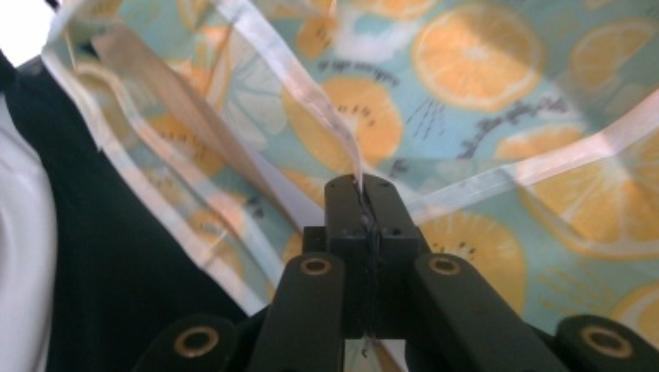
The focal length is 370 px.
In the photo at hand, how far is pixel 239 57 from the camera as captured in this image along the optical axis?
0.560 ft

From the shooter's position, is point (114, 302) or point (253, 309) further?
point (114, 302)

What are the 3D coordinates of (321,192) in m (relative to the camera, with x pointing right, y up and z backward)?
(-0.003, -0.003, -0.144)

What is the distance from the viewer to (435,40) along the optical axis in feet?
0.543

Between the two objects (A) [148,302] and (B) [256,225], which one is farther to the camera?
(A) [148,302]

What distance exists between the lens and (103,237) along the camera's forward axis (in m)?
0.223

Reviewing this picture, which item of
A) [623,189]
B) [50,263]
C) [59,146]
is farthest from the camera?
[59,146]

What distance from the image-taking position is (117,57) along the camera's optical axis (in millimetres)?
184

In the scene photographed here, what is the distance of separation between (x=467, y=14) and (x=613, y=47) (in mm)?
59

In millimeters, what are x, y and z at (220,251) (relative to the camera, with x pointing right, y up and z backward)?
(-45, -27, -152)

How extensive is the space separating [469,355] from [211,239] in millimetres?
123

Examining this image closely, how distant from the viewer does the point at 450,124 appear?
15.1 centimetres

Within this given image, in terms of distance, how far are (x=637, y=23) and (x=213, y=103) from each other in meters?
0.179

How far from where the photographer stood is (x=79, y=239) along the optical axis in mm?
223

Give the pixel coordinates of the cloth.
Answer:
(512, 108)

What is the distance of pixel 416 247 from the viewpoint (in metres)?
0.082

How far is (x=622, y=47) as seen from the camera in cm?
15.1

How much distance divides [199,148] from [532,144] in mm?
140
